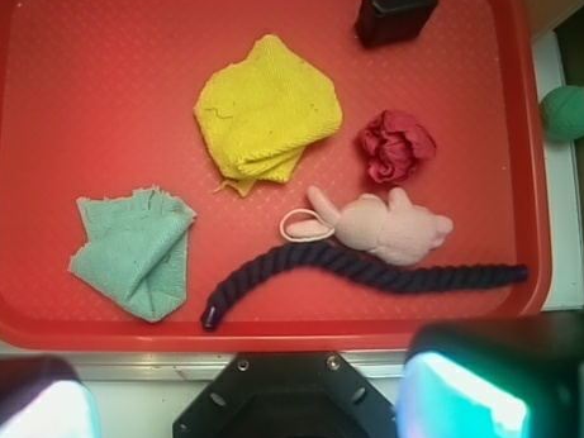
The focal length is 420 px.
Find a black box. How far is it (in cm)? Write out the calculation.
Position in the image: (397, 12)
Edges: (356, 22), (437, 2)
Span in the image = √((437 − 356)² + (22 − 2)²) = 83 px
Physical span ≈ 5.6 cm
Distance from the camera = focal length × physical span / span in the image = 420 × 5.6 / 83 = 28.3 cm
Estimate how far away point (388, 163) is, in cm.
27.5
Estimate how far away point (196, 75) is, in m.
0.310
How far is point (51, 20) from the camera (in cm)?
31.4
